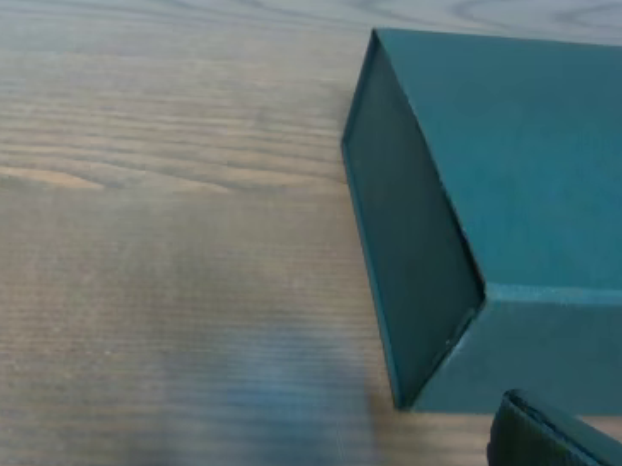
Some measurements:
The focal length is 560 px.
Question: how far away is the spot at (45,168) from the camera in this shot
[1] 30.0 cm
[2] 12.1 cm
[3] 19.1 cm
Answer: 1

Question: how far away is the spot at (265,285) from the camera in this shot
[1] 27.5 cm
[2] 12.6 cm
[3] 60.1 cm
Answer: 1

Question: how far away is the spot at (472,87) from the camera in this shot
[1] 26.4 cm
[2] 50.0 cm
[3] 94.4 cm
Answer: 1

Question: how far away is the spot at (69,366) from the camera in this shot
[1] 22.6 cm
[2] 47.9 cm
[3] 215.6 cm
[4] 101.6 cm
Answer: 1

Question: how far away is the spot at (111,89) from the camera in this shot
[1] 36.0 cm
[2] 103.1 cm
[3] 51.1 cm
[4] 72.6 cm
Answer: 1

